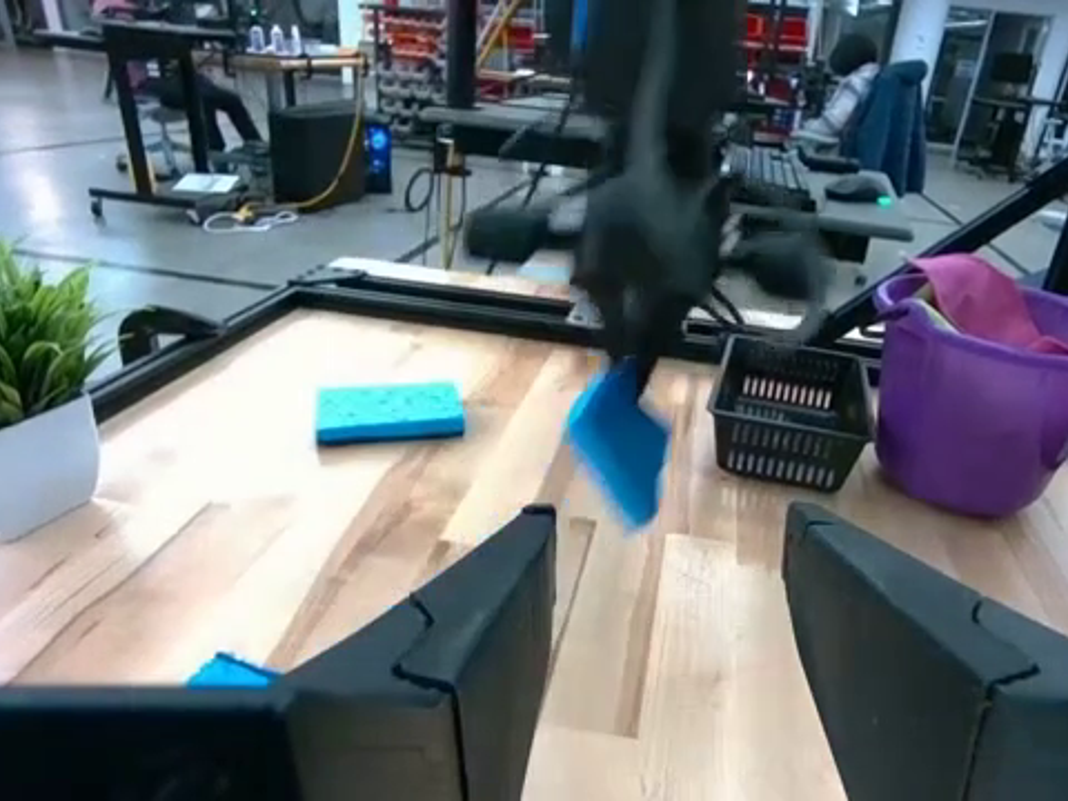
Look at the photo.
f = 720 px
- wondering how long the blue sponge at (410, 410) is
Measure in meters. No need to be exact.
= 0.10
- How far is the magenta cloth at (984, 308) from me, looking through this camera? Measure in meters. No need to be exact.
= 0.51
